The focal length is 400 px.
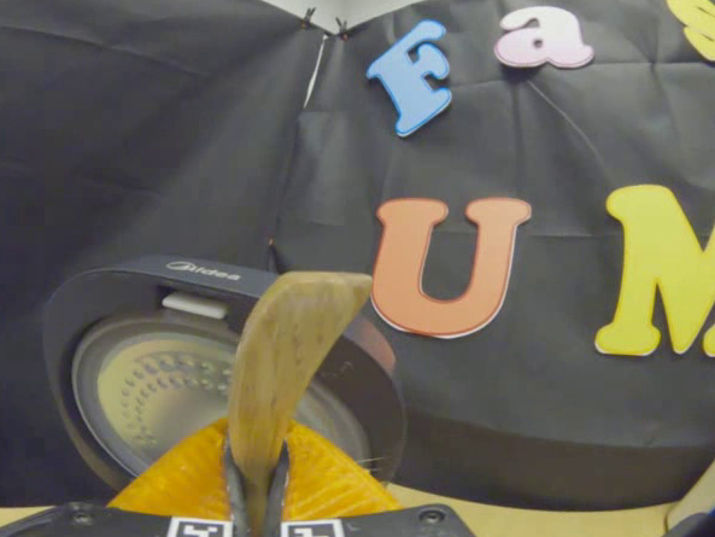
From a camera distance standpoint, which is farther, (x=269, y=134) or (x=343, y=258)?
(x=269, y=134)

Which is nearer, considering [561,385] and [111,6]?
[561,385]

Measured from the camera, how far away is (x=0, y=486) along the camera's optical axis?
0.642 m

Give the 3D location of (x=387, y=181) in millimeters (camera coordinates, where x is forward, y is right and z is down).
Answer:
(934, 79, -234)

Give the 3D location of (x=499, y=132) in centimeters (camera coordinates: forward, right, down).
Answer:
(78.6, 32.7, -32.6)

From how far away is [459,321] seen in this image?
73.7 cm

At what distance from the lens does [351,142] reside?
1027 millimetres

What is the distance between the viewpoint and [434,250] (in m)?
0.814

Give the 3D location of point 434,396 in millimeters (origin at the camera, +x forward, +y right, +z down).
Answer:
(715, 159, 269)

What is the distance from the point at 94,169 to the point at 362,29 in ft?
3.337

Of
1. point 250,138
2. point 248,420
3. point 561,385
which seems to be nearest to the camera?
point 248,420

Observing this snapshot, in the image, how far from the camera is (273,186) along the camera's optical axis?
106.9 centimetres

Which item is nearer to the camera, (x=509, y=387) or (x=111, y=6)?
(x=509, y=387)

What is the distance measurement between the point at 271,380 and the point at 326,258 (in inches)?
33.70

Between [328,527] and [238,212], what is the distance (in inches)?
39.50

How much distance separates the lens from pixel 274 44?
44.55 inches

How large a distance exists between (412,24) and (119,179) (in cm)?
101.3

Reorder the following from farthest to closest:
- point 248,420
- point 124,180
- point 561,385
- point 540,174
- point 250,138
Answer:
point 250,138, point 124,180, point 540,174, point 561,385, point 248,420

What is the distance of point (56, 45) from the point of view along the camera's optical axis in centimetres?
73.5

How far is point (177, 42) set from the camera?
893 mm

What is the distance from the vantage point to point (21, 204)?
29.21 inches

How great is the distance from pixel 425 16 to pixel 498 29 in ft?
0.971

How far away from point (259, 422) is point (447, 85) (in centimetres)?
101.6
